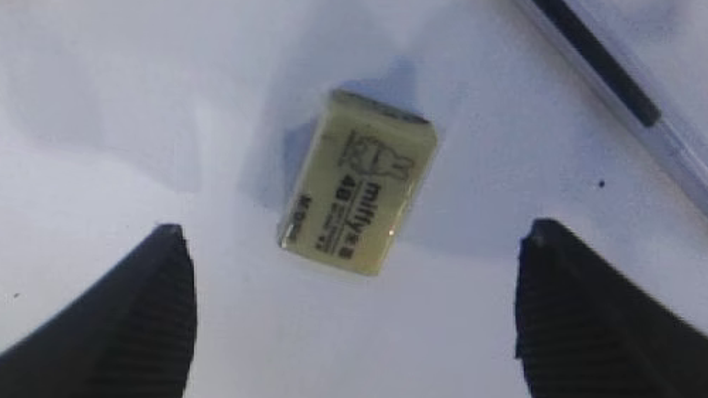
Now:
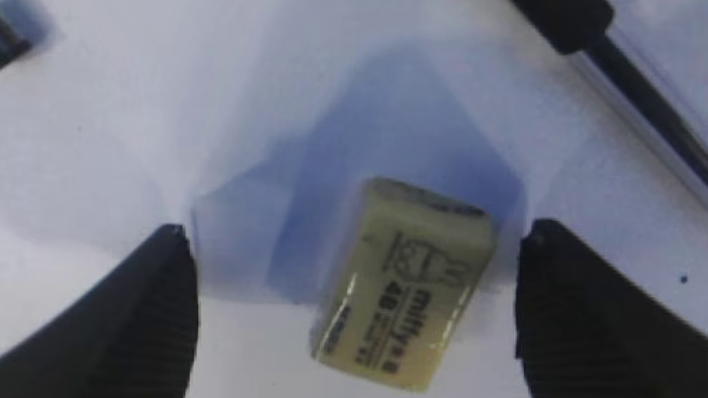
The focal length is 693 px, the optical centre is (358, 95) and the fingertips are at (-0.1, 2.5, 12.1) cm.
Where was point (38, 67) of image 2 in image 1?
out of view
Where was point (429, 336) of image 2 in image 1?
[380, 224]
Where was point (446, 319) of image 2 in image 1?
[395, 209]
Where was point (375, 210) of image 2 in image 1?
[333, 112]
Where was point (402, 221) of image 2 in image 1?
[356, 121]
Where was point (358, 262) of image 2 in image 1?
[317, 158]
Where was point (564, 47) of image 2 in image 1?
out of view
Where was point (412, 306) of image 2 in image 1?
[364, 197]
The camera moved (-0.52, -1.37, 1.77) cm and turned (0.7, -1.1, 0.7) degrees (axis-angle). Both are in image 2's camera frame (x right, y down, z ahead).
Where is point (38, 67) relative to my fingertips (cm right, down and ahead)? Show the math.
In image 1: out of view, so can't triangulate
Estimated depth ≈ 11.6 cm
Right of the camera = (x - centre x) * depth / focal length = (38 - 358) * 11.6 / 693 = -5.4 cm
Down from the camera = (y - centre y) * depth / focal length = (67 - 95) * 11.6 / 693 = -0.5 cm
Offset = (right, down, depth) - fingertips = (-5.4, -0.5, 11.6) - (-0.1, 2.5, 12.1) = (-5.3, -3.0, -0.5) cm
Between the fingers? no
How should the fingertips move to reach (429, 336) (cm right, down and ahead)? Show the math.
In image 1: (380, 224)
Lens distortion: small
Corrected for the turn = (380, 224) rotated by (-0.7, 1.1, -0.7) degrees = (395, 233)
Parallax in y = 233 - 336 = -103 px
Pixels from centre = 233 - 95 = 138 px
Depth = (focal length * move down - pixels from centre * move ahead) / parallax = (693 * (-1.37) - 138 * 1.77) / (-103) = (-949.41 - 244.26) / (-103) = -1193.67 / (-103) = 11.6 cm
Right of the camera = (x - centre x) * depth / focal length = (429 - 358) * 11.6 / 693 = 1.2 cm
Down from the camera = (y - centre y) * depth / focal length = (336 - 95) * 11.6 / 693 = 4.0 cm
Offset = (right, down, depth) - fingertips = (1.2, 4.0, 11.6) - (-0.1, 2.5, 12.1) = (1.3, 1.5, -0.5) cm
Between the fingers? maybe
